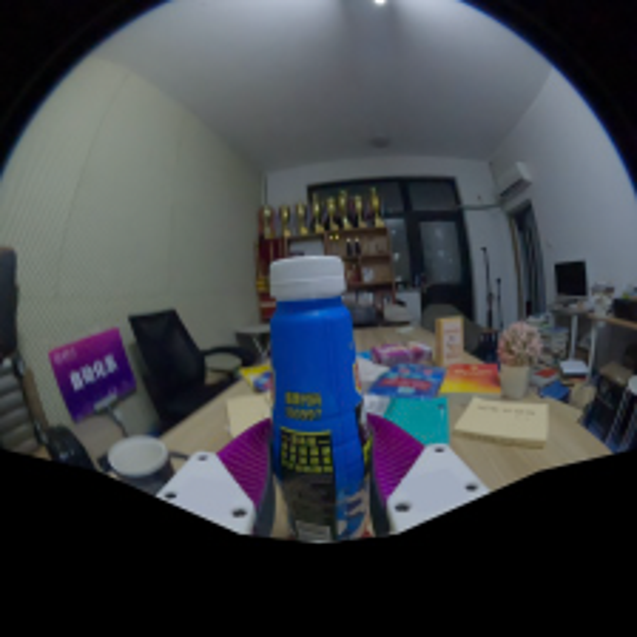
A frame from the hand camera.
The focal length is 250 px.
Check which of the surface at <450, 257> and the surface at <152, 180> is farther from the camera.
the surface at <450, 257>
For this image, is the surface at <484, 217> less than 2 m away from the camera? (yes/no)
no
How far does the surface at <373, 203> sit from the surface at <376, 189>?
~0.32 m
